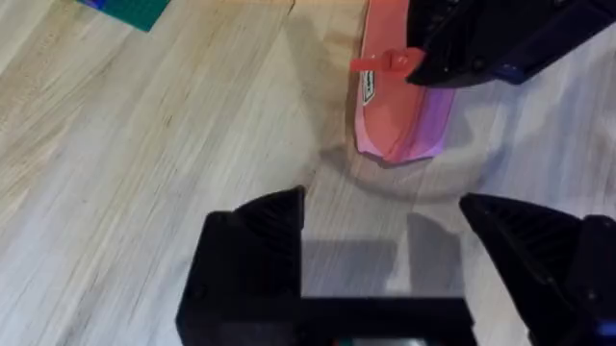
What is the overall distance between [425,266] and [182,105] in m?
0.264

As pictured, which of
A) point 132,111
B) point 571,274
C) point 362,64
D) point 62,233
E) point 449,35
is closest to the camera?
point 571,274

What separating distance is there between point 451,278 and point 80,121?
1.186 ft

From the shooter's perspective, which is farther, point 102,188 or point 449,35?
point 102,188

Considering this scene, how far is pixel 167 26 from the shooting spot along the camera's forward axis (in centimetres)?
35.6

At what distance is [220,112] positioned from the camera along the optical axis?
0.331 metres

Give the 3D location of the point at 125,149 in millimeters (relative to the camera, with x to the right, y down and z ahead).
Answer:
(-164, -25, 321)

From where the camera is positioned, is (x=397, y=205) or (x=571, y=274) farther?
(x=397, y=205)

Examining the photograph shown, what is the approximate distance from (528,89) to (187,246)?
352 millimetres

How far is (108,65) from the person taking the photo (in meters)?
0.344

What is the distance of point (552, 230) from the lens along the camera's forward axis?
0.174 metres

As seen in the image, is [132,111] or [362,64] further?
[132,111]

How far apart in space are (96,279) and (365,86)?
276 millimetres

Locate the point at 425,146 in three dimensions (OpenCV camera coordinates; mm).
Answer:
(99, -25, 287)

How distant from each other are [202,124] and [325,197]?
0.439 feet

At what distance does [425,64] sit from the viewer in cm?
19.7

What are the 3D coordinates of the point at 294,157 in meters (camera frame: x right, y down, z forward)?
(-0.010, -0.018, 0.320)

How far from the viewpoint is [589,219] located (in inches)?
6.64

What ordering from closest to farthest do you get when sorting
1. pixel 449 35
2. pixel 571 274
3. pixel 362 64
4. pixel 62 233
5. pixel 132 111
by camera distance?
1. pixel 571 274
2. pixel 449 35
3. pixel 362 64
4. pixel 62 233
5. pixel 132 111

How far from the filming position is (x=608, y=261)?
15.1cm

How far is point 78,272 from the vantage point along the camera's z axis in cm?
29.2

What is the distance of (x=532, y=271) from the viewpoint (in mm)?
161

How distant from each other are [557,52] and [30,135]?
40.0 centimetres
